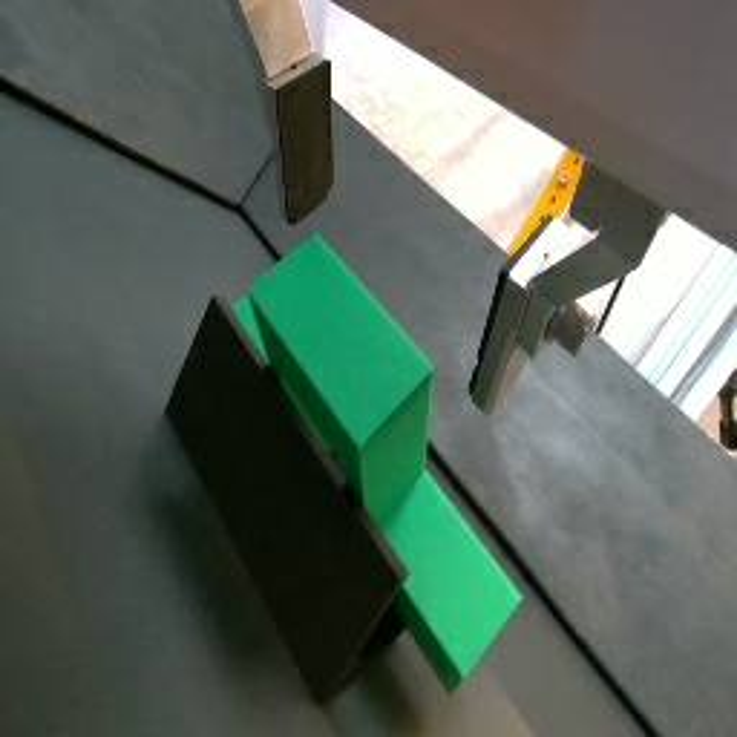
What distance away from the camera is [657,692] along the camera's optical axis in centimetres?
30.3

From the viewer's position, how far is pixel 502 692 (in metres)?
0.226

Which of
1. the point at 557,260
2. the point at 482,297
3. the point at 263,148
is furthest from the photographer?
the point at 263,148

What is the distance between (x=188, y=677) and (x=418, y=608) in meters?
0.077

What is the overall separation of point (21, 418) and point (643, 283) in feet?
1.886

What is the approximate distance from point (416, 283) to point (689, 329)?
0.285 metres

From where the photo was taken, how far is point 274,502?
0.556 ft

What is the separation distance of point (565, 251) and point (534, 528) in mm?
296

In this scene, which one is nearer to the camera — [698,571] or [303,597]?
[303,597]

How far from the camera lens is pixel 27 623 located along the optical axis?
116 millimetres

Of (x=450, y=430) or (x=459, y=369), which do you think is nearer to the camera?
(x=450, y=430)

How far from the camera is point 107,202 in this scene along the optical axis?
32.1 cm

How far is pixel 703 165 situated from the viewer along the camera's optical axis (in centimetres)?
5.6

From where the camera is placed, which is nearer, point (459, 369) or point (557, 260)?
point (557, 260)

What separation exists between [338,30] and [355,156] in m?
0.237

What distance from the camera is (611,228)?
87mm

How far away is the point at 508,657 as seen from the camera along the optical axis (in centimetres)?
25.2

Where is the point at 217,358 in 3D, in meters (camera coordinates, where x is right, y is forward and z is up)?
(-0.060, 0.191, 0.004)

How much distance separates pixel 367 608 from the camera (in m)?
0.147

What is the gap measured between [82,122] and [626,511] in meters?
0.508

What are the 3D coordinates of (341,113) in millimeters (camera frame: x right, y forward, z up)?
(-25, 615, 265)

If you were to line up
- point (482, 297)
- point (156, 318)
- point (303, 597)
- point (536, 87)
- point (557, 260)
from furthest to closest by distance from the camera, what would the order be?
point (482, 297) > point (156, 318) > point (303, 597) > point (557, 260) > point (536, 87)

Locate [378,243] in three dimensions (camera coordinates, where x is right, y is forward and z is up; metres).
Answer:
(0.021, 0.499, 0.106)
